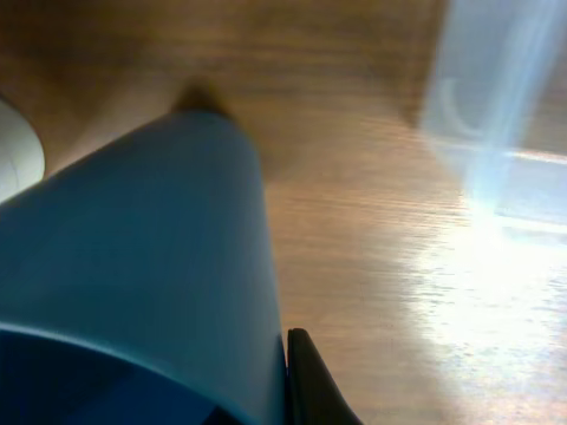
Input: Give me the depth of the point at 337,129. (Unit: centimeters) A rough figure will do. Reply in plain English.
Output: Seen from the camera, the point at 337,129 lies at a depth of 22 centimeters.
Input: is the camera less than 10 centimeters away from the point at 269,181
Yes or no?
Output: No.
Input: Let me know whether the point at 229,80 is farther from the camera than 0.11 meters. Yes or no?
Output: Yes.
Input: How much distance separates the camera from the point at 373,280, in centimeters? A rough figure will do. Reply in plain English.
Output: The point at 373,280 lies at roughly 26 centimeters from the camera.
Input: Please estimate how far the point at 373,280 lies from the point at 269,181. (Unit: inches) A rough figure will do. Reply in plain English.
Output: Going straight from the point at 373,280 to the point at 269,181 covers 4 inches.
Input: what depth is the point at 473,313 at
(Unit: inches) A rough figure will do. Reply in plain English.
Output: The point at 473,313 is at a depth of 11 inches.
